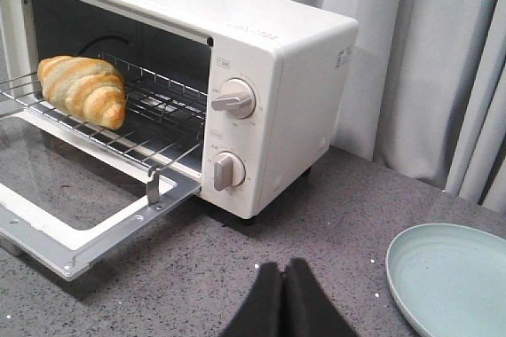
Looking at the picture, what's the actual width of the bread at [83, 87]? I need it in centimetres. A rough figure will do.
7 cm
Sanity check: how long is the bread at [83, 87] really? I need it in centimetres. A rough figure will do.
11 cm
